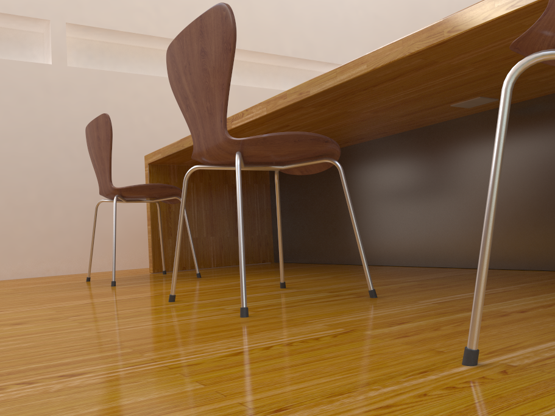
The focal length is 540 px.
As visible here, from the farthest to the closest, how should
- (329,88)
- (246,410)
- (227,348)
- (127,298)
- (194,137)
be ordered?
(127,298)
(329,88)
(194,137)
(227,348)
(246,410)

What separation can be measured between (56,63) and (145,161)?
897mm

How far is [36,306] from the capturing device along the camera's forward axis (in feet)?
5.08

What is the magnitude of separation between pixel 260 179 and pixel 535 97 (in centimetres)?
166

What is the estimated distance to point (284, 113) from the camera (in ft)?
5.79

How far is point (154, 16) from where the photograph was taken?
3.45 meters

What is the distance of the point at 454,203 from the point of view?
6.66ft

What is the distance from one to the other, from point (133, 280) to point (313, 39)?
257 cm

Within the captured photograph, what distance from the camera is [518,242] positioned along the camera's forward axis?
5.95 feet

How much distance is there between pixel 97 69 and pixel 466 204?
2.51 m

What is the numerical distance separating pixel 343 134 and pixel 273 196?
3.19 ft

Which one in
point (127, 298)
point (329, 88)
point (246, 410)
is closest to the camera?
point (246, 410)

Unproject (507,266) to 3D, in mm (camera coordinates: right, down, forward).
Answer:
(787, 200, 1850)

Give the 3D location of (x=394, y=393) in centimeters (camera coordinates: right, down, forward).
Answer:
(12, 19, 55)

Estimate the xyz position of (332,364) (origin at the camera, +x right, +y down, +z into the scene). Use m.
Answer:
(0.07, 0.20, 0.69)

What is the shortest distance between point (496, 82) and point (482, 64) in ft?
0.70

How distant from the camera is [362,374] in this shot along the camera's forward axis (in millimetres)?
634

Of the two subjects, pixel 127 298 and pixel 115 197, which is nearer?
pixel 127 298

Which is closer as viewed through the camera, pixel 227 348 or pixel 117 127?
pixel 227 348

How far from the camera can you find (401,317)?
101cm

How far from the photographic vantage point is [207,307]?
4.27ft

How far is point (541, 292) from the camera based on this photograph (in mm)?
1242

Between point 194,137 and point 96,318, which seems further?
point 194,137
